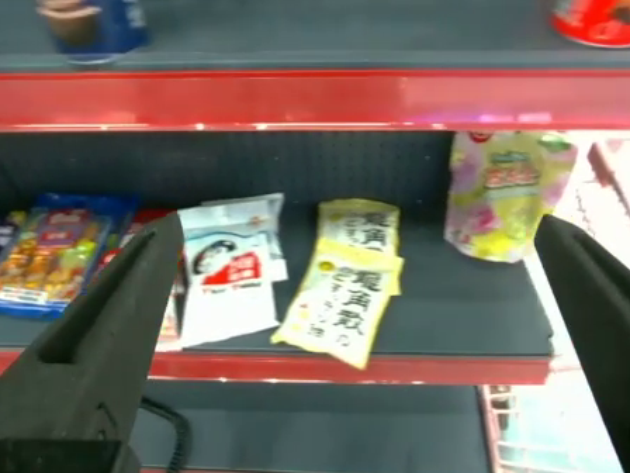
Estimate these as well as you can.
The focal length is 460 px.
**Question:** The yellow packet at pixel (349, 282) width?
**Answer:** 121 mm

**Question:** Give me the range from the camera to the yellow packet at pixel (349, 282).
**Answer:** 678 mm

